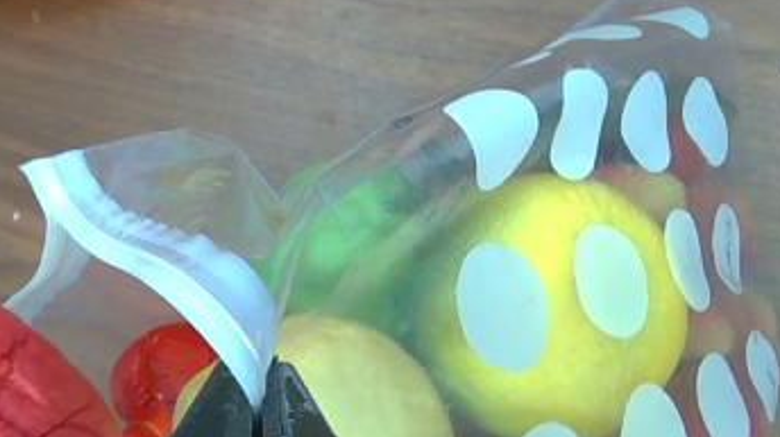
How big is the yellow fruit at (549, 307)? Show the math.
Physical size ≈ 6.1 cm
Opposite edges: (462, 220), (632, 390)
Size in the image = √((632 - 462)² + (390 - 220)²) = 240 px
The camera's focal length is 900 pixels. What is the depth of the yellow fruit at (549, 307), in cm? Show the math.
Distance from the camera = focal length · physical size / size in the image = 900 · 6.1 / 240 = 22.9 cm
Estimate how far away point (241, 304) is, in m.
0.139
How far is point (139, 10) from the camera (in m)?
0.431
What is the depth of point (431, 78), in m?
0.372
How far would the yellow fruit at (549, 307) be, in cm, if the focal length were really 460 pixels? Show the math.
Distance from the camera = focal length · physical size / size in the image = 460 · 6.1 / 240 = 11.7 cm
